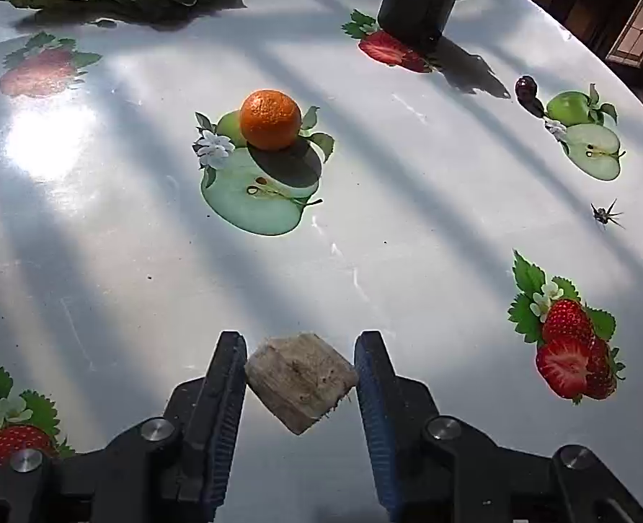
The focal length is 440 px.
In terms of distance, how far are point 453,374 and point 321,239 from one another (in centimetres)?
8.7

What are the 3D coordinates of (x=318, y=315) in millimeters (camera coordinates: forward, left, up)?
(189, 1, -23)

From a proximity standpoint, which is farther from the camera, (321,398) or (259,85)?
(259,85)

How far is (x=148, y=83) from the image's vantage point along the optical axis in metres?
0.243

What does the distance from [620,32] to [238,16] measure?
2.548 m

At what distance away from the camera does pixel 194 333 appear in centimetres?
17.3

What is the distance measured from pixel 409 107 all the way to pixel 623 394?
0.223 metres

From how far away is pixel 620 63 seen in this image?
2.085 meters

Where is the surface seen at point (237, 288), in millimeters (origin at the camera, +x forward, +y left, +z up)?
(187, 36, -12)

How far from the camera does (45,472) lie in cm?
6.3

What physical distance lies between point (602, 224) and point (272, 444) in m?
0.253

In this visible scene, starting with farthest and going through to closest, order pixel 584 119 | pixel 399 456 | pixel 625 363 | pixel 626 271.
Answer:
pixel 584 119 → pixel 626 271 → pixel 625 363 → pixel 399 456

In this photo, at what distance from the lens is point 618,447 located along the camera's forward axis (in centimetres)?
17.8

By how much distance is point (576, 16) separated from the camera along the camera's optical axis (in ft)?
3.712

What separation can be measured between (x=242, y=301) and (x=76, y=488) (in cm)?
12.3

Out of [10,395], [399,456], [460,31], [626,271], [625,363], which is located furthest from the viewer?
[460,31]

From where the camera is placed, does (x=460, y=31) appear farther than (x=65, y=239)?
Yes

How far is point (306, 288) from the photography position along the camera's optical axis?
0.636 ft

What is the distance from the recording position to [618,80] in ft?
0.993

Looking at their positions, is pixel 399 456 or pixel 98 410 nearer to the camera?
pixel 399 456

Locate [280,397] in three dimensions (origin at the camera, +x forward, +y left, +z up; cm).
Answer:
(10.8, 1.0, -3.4)

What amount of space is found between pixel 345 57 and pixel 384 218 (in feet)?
0.475

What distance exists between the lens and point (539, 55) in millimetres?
346
